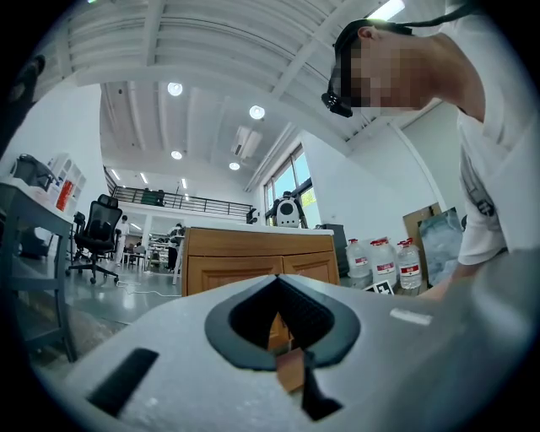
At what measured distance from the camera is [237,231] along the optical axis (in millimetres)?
355

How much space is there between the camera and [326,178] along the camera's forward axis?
3096mm

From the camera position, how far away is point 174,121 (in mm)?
4200

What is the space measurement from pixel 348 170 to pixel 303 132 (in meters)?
2.578

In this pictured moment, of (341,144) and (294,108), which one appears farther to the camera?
(341,144)

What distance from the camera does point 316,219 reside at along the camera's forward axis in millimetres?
3569

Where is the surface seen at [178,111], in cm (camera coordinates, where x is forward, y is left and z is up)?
(387.2, 412.4, 451.9)

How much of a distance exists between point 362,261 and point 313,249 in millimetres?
1468

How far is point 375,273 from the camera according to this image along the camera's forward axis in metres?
1.118

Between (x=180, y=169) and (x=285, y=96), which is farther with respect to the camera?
(x=180, y=169)

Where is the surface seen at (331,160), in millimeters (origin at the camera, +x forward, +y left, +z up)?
(2967, -1502, 1397)

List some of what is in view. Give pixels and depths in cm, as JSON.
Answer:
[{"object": "cabinet", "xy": [254, 261], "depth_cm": 35.0}]

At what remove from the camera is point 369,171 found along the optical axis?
2.089 m

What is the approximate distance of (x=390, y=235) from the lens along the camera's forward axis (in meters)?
1.673

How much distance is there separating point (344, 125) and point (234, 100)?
4.202 m

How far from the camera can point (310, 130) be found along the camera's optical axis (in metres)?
1.964

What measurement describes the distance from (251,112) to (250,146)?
171.3 cm

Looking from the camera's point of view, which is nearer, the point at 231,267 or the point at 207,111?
the point at 231,267
